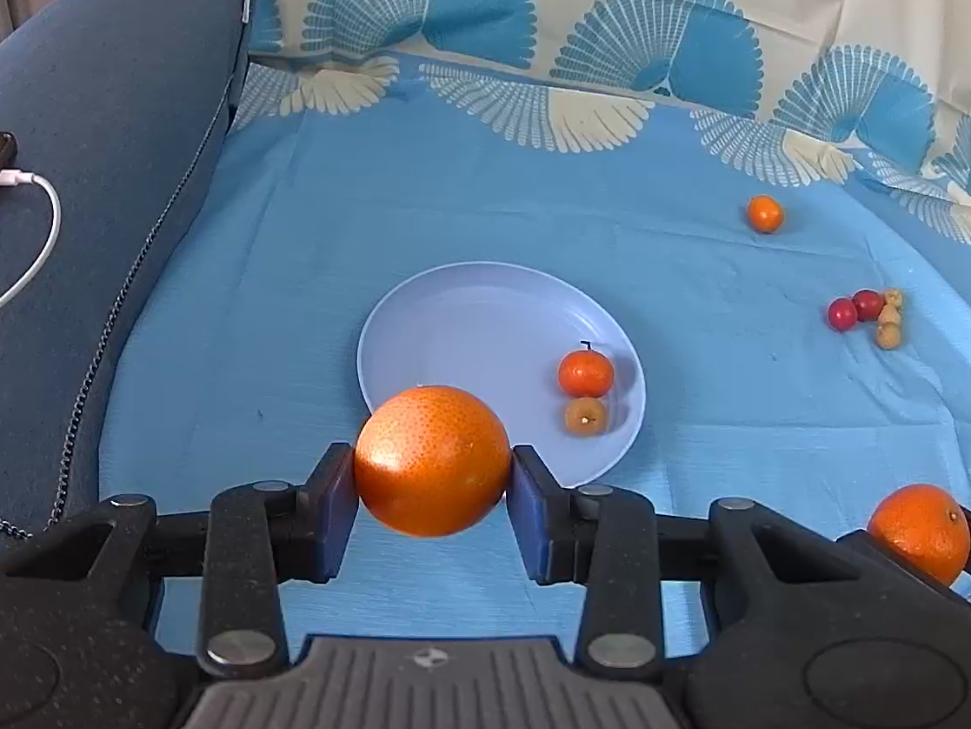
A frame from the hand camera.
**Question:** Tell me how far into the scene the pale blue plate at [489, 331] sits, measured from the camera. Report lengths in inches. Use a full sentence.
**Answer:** Seen from the camera, the pale blue plate at [489, 331] lies at a depth of 18.4 inches.

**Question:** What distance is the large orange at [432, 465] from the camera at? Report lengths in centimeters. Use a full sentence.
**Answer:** From where the picture was taken, the large orange at [432, 465] is about 12.6 centimeters away.

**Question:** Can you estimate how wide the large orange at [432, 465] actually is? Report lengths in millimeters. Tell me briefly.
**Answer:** Edge to edge, the large orange at [432, 465] spans 32 millimeters.

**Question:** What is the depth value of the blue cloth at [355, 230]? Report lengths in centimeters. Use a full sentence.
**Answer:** In this image, the depth of the blue cloth at [355, 230] is roughly 52.9 centimeters.

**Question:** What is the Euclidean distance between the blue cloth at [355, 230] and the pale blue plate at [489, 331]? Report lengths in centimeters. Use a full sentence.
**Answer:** The distance separating the blue cloth at [355, 230] and the pale blue plate at [489, 331] is roughly 14.7 centimeters.

